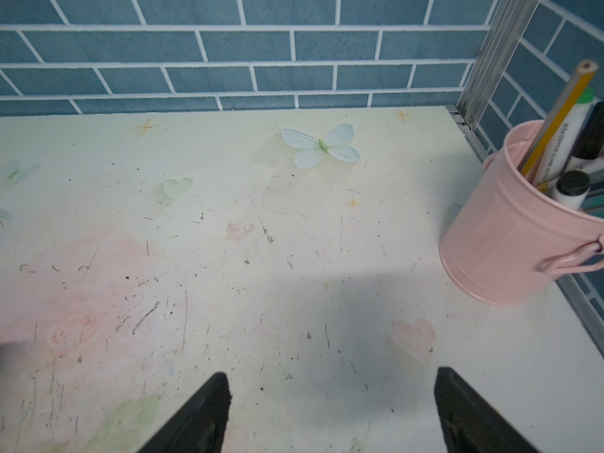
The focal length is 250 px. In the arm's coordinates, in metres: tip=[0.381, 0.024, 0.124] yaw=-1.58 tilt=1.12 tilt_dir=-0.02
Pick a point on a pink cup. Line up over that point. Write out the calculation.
Pink cup: pixel (515, 241)
Where the gripper would land: (325, 412)
Error right in the image ≈ 0.132 m
Error up in the image ≈ 0.089 m
Image right, in the arm's axes = (cos(yaw), sin(yaw)) = (cos(-1.58), sin(-1.58)) = (-0.009, -1.000)
Image up, in the arm's axes = (-sin(yaw), cos(yaw)) = (1.000, -0.009)
Move = error right × image right + error up × image up = 0.132 × (-0.009, -1.000) + 0.089 × (1.000, -0.009) = (0.088, -0.133) m
New position = tip + move = (0.381, 0.024) + (0.088, -0.133) = (0.469, -0.109) m
Length of the move = √(0.088² + (-0.133)²) = 0.159 m
Lined up before the move (within 0.02 m)? 0.159 ≥ 0.02, so no
